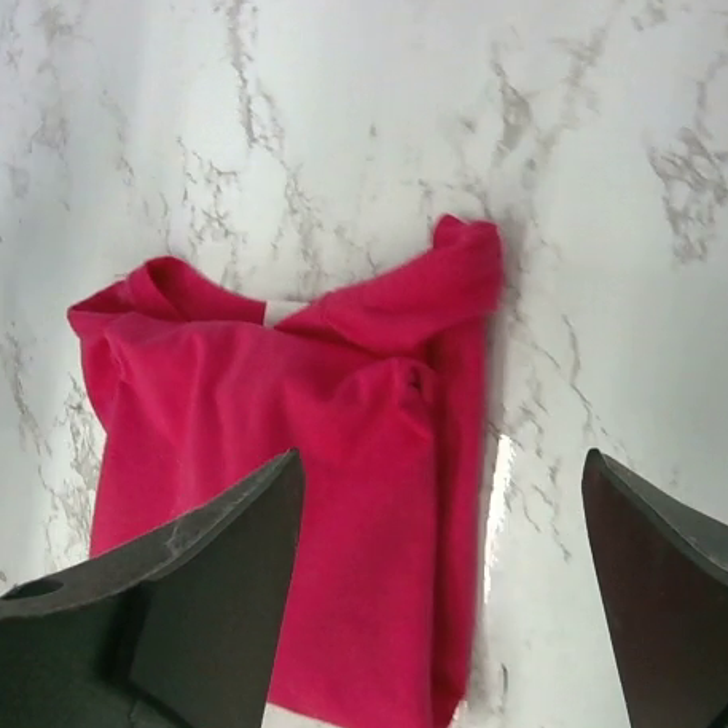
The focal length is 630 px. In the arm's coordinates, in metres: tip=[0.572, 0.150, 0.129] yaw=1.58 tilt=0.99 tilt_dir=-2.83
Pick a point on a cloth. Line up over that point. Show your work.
Cloth: pixel (365, 381)
Where the gripper would land: (561, 450)
Gap right in the picture ≈ -0.069 m
Gap up in the picture ≈ 0.028 m
Picture right, in the arm's axes = (cos(yaw), sin(yaw)) = (cos(1.58), sin(1.58)) = (-0.009, 1.000)
Picture up, in the arm's axes = (-sin(yaw), cos(yaw)) = (-1.000, -0.009)
Move = gap right · picture right + gap up · picture up = -0.069 · (-0.009, 1.000) + 0.028 · (-1.000, -0.009) = (-0.027, -0.069) m
Goal = tip + move = (0.572, 0.150) + (-0.027, -0.069) = (0.545, 0.081) m
Length of the move = √((-0.027)² + (-0.069)²) = 0.074 m
Already lined up (within 0.02 m)? 0.074 ≥ 0.02, so no
